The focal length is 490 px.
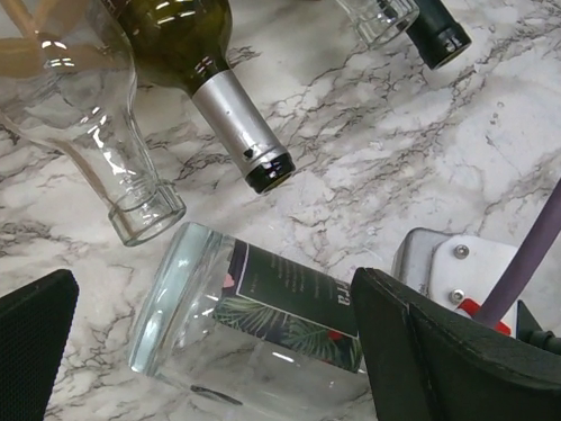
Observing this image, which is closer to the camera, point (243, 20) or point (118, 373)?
point (118, 373)

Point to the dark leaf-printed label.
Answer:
(262, 319)

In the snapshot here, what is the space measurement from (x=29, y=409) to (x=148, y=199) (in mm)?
99

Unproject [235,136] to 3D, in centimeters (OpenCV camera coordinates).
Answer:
(-2.6, -4.1, 27.0)

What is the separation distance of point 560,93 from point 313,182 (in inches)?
9.54

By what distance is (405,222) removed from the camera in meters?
0.380

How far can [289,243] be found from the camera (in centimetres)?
35.4

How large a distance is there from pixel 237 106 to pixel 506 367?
8.62 inches

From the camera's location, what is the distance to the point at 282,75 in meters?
0.386

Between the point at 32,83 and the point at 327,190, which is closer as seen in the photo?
the point at 32,83

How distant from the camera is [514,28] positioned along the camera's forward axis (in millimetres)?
448

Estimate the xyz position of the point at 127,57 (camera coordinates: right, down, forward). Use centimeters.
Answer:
(-6.7, -6.6, 20.7)

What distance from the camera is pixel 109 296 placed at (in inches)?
12.48

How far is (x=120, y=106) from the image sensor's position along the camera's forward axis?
19.9 centimetres

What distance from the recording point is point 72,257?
317 millimetres

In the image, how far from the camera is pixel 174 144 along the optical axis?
13.89 inches

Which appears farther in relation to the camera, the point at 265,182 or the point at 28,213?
the point at 28,213

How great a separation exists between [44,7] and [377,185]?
0.866 ft
